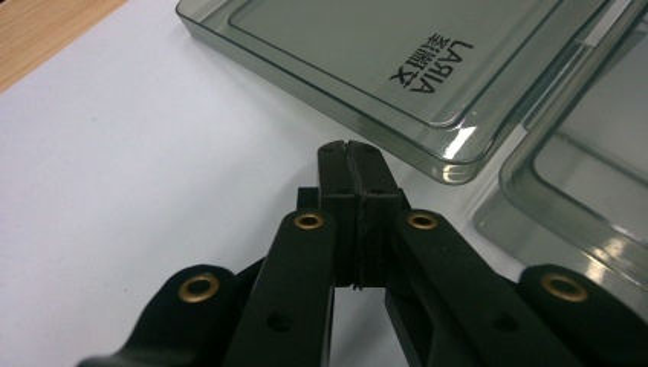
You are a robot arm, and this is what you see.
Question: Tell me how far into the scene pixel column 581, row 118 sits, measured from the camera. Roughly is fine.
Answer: 0.11 m

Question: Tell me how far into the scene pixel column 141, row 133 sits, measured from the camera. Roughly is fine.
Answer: 0.13 m

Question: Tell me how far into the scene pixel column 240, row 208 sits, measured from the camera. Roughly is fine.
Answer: 0.11 m

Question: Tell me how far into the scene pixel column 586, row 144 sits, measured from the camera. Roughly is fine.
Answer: 0.11 m

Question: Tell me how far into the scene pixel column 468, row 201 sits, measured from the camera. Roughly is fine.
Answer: 0.11 m

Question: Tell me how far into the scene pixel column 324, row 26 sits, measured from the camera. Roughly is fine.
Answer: 0.14 m

